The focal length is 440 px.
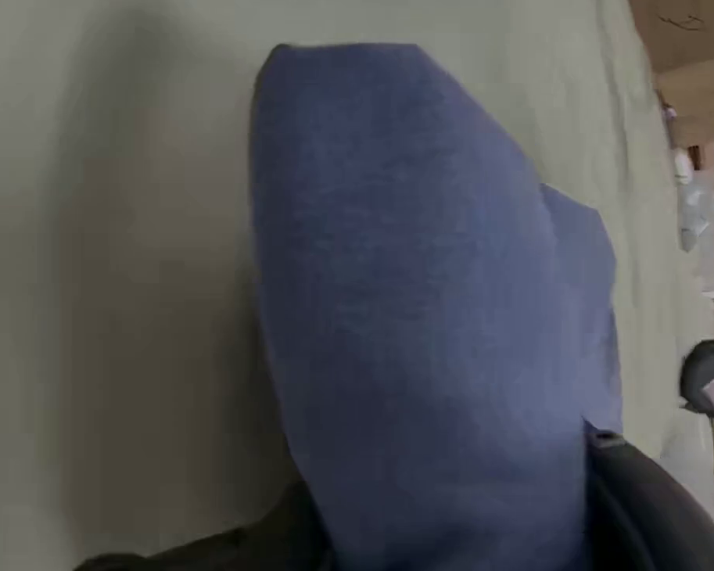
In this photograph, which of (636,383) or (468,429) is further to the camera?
(636,383)

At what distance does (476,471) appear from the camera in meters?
0.064

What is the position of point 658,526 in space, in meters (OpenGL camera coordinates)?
(0.044, -0.041, -0.053)

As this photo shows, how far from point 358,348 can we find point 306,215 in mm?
22

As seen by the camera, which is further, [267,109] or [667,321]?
[667,321]

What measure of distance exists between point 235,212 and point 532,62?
225 millimetres

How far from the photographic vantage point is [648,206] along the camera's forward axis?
42.8cm

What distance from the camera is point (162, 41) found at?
9.6 cm

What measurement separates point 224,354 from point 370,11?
0.421 ft

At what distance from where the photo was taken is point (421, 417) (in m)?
0.065

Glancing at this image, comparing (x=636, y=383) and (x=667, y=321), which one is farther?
(x=667, y=321)

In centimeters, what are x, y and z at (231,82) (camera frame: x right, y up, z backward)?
(-3.6, 5.2, -11.0)

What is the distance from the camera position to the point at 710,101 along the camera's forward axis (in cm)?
66.2

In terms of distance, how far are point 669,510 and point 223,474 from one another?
94mm

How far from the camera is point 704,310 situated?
735 millimetres

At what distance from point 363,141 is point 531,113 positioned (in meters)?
0.203

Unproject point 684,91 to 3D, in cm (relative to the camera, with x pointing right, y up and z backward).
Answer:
(63.7, 38.7, -65.5)

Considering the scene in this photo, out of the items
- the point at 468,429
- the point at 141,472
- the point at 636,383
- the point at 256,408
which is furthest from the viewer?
the point at 636,383

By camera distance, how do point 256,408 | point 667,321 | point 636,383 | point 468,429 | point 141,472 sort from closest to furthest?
1. point 468,429
2. point 141,472
3. point 256,408
4. point 636,383
5. point 667,321

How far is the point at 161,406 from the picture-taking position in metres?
0.094

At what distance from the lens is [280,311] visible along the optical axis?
0.235ft

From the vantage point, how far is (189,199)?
0.335 ft

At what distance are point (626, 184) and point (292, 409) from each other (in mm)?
411
